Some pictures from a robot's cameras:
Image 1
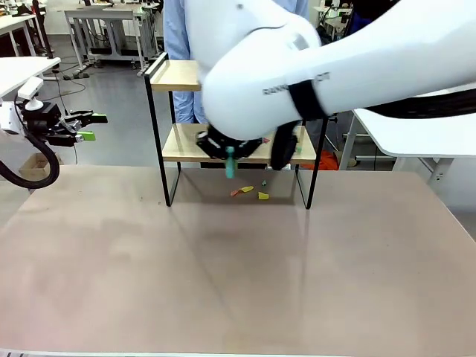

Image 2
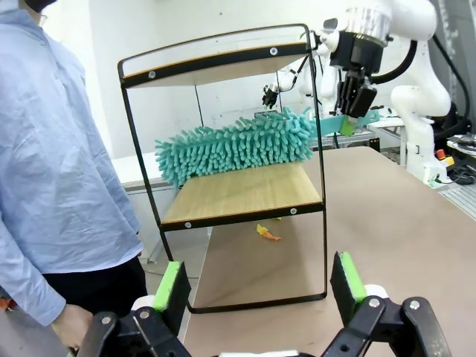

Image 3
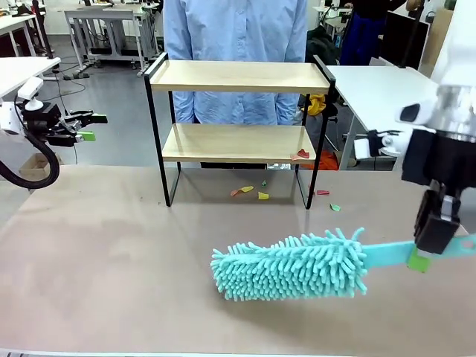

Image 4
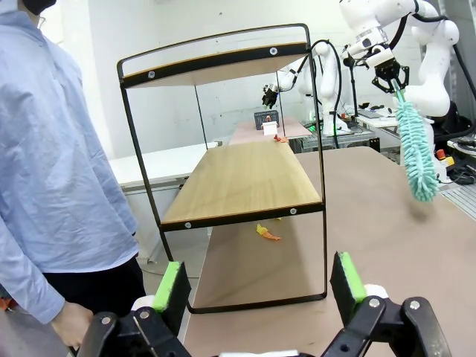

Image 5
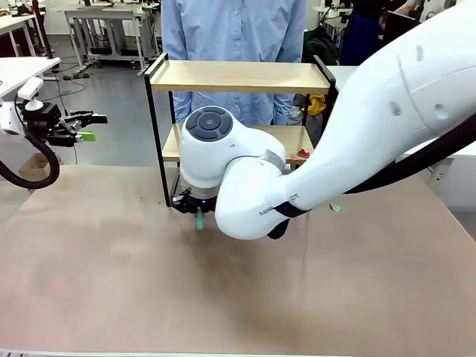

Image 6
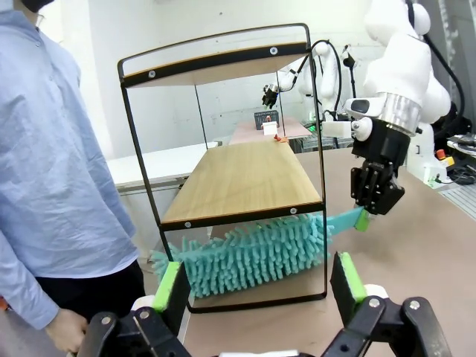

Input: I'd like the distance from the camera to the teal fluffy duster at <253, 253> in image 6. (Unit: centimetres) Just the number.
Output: 36.3
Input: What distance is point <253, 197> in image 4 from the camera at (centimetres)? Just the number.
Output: 34.8
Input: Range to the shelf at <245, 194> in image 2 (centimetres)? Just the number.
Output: 36.0
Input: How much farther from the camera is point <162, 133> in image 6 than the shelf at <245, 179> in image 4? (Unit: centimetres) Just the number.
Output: 239.5
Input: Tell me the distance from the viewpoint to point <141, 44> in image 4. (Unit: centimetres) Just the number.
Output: 231.7
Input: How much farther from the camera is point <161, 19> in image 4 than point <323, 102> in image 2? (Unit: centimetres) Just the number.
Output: 91.6
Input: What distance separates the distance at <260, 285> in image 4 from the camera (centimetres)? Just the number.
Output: 42.0
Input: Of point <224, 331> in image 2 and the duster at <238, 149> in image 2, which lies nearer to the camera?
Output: point <224, 331> in image 2
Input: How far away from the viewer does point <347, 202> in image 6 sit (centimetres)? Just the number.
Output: 62.9
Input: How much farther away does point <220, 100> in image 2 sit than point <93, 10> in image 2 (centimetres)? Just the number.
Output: 187.4
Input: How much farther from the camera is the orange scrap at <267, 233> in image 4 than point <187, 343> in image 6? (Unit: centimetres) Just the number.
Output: 23.9
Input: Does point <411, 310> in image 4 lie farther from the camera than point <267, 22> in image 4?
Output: no
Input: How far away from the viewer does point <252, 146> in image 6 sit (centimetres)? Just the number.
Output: 61.7
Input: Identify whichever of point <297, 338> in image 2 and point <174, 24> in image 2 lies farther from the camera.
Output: point <174, 24> in image 2
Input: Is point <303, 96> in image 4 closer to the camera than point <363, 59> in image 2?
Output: no
